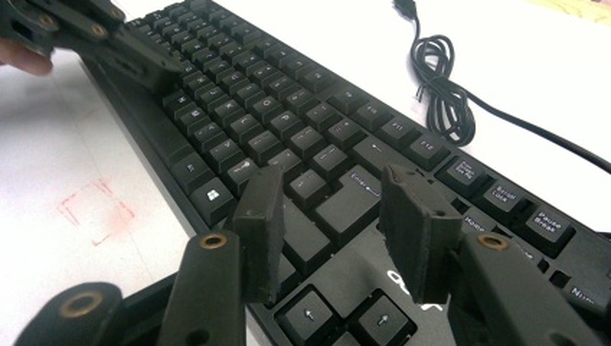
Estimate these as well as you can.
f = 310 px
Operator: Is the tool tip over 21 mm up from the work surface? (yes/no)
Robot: Yes.
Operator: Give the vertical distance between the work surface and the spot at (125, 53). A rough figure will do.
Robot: It's 43 mm up.
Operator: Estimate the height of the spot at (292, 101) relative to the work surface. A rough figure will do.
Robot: Its height is 23 mm.
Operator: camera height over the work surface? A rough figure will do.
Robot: The camera is at 143 mm.
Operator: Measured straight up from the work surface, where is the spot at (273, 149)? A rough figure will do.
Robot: Its height is 21 mm.
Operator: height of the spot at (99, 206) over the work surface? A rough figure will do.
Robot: It's 0 mm up.
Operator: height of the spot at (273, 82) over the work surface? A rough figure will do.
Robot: Its height is 23 mm.
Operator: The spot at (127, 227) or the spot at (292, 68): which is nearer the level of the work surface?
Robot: It's the spot at (127, 227).
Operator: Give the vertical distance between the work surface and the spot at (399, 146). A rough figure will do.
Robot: Its height is 21 mm.
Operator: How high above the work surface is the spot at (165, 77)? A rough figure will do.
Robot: Its height is 28 mm.
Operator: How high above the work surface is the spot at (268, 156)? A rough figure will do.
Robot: It's 20 mm up.
